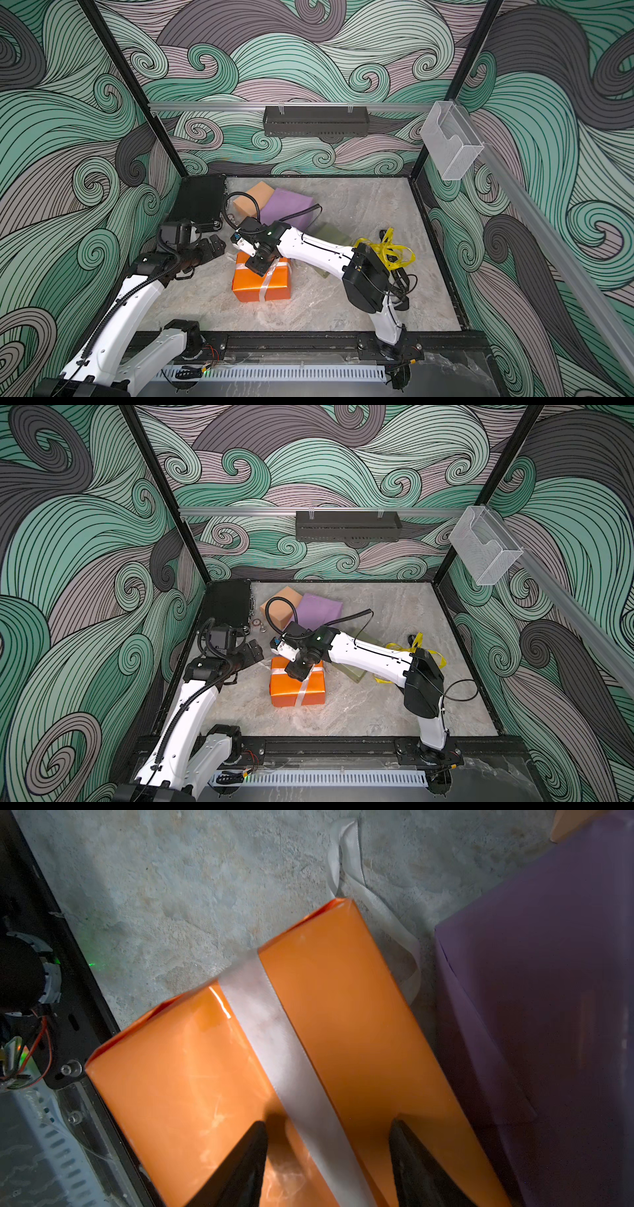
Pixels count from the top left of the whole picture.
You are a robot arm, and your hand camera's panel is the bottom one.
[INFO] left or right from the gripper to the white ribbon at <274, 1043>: left
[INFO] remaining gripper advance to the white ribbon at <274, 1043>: 1.4 cm
